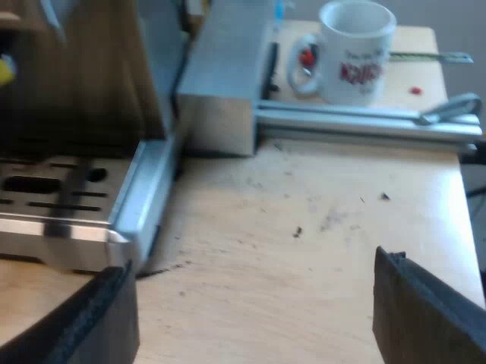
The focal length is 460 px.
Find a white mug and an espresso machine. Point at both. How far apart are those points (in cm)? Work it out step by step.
White mug: pixel (353, 41), depth ≈ 49.6 cm
Espresso machine: pixel (92, 136), depth ≈ 45.8 cm
Gap across the image ≈ 28.5 cm
Depth gap = 49.6 − 45.8 = 3.8 cm
Distance = √(gap across the image² + depth gap²) = √(28.5² + 3.8²) = 28.8 cm
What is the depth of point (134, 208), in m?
0.399
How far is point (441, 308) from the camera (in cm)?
8.6
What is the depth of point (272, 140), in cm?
53.4
